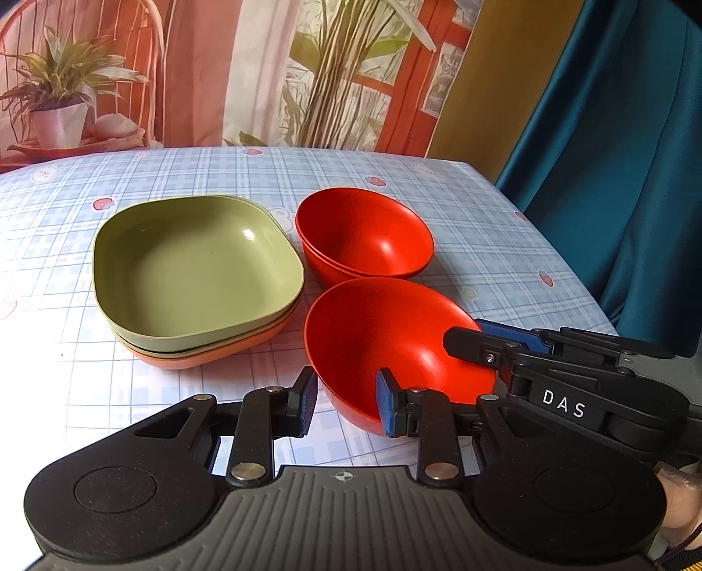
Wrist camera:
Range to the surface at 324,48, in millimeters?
~404 mm
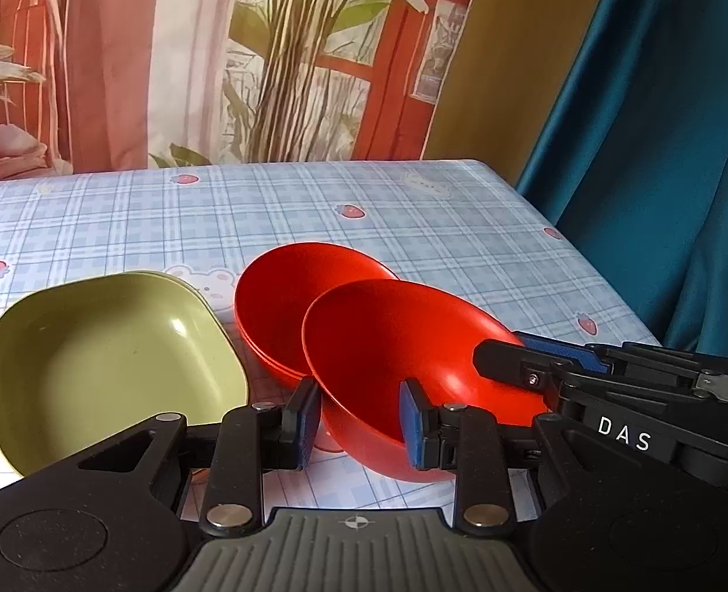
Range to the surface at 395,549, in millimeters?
~54 mm
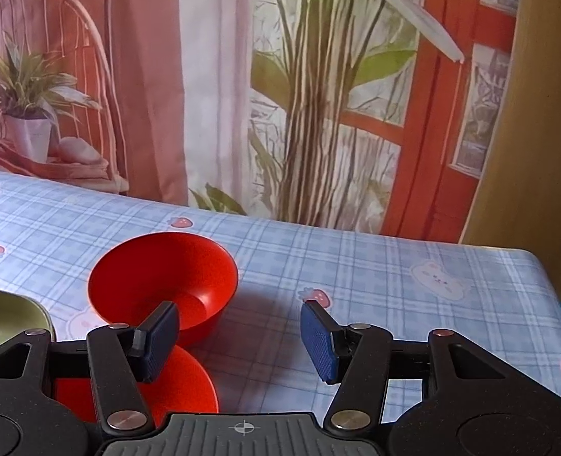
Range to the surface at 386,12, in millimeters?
~358 mm
